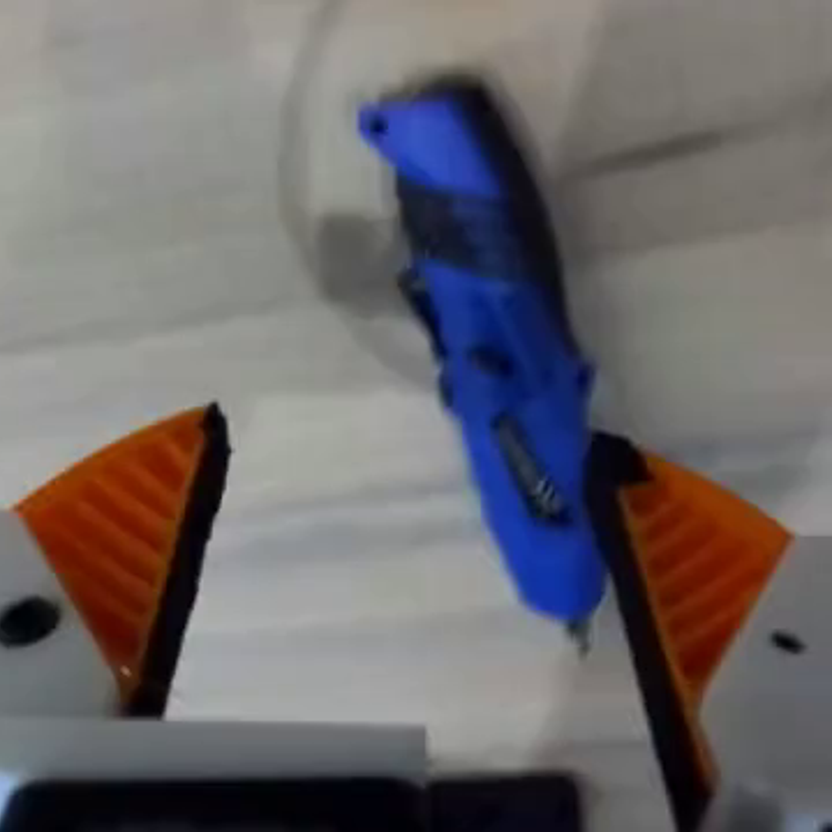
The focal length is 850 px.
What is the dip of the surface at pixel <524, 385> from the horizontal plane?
10°
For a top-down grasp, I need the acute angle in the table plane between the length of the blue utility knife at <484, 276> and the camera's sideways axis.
72°
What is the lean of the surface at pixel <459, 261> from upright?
77°
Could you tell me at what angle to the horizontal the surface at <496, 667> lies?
0°
